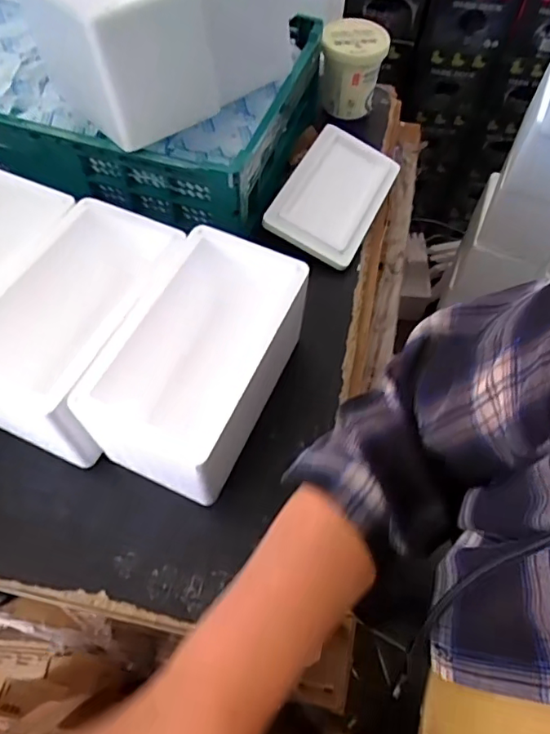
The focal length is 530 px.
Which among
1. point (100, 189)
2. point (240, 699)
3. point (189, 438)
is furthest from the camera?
point (100, 189)

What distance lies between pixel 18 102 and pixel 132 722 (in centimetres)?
84.6

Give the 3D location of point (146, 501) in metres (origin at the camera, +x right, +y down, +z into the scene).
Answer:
(-0.144, 0.149, 0.613)

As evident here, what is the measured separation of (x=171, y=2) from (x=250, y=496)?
564mm

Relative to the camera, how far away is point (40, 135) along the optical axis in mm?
678

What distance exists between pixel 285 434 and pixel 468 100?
1038 millimetres

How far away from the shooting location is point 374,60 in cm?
84.0

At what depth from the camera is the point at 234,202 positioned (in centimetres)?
69.8

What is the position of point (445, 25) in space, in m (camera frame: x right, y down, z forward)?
(0.369, -0.736, 1.076)

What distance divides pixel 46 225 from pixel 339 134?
0.491 m

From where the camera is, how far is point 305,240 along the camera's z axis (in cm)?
76.5

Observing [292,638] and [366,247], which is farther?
[366,247]

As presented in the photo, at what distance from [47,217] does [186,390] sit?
260 mm

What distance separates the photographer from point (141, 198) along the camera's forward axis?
0.748 m

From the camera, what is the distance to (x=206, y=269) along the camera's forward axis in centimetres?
61.1

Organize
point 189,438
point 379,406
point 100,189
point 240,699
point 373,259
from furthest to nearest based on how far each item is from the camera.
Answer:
point 373,259, point 100,189, point 189,438, point 379,406, point 240,699

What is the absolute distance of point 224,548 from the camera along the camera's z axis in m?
0.596

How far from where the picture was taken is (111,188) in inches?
29.01

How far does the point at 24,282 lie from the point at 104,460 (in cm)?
21.9

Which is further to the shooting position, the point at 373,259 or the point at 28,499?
the point at 373,259

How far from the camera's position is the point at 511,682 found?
244 mm

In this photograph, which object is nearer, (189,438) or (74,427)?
(74,427)

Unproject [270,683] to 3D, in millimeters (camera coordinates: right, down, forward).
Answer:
(-2, 153, 271)
